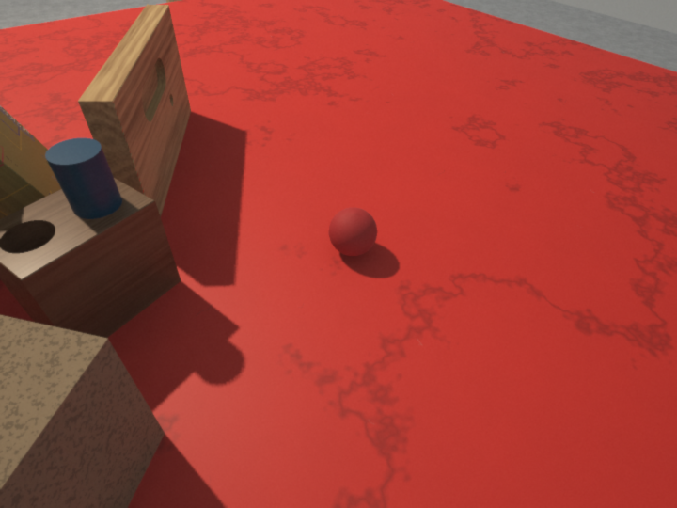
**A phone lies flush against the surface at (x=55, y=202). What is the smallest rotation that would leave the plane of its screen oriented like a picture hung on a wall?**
90 degrees

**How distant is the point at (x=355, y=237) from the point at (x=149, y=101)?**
231 millimetres

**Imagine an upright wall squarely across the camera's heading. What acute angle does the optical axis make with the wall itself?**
45 degrees

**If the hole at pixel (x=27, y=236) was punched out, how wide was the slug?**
28 millimetres

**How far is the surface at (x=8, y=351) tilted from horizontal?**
0 degrees

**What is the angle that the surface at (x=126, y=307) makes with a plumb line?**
0 degrees

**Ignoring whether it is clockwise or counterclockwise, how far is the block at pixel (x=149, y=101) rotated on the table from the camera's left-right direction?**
84 degrees

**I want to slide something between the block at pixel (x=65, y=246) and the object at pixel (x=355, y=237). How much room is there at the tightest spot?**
119 millimetres

